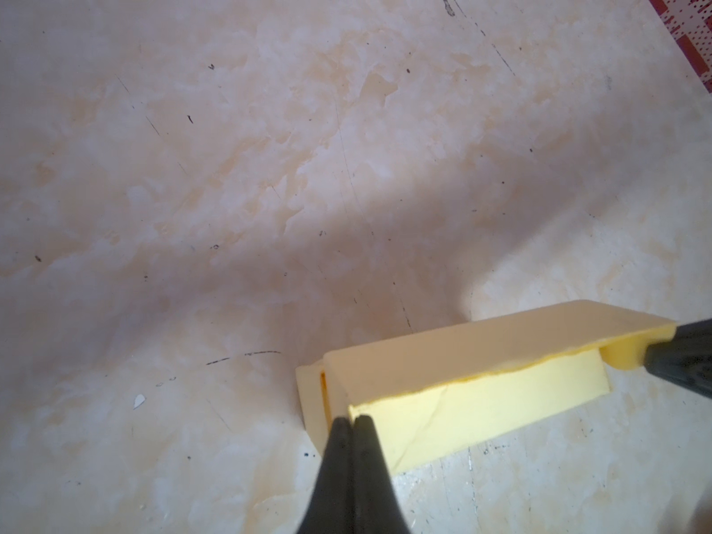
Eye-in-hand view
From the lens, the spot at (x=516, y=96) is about 0.332 m away.
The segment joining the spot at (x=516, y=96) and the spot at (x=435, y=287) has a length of 0.233 m.
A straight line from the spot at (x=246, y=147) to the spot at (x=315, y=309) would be 0.130 m long.
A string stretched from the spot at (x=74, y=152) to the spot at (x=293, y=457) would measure 0.241 m.
